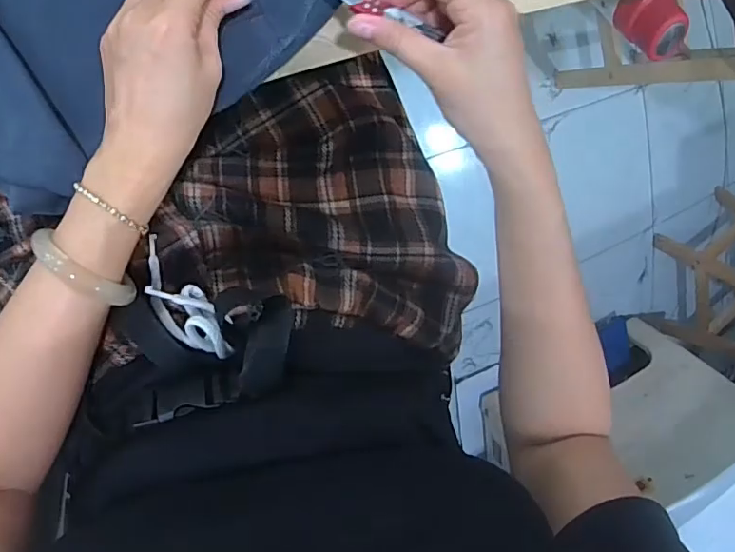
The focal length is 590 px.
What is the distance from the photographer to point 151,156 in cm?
29.0

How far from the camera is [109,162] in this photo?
0.289 meters

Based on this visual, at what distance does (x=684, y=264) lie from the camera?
166.4 centimetres

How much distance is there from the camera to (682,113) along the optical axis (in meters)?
1.471

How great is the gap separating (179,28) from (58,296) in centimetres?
15.8

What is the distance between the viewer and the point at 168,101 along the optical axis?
282 mm

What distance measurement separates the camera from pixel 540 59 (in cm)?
127.5

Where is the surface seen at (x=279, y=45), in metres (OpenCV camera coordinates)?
(-0.051, -0.143, 0.342)

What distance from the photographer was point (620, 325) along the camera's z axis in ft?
5.098

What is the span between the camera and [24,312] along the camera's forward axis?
0.893ft

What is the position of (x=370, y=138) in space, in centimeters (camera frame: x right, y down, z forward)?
(0.4, -9.9, 42.2)

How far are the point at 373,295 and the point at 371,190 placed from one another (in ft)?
0.251

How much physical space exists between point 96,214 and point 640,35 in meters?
0.689

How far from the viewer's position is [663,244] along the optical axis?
1.609 metres

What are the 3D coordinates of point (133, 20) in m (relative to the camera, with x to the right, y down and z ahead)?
(-0.117, -0.133, 0.265)
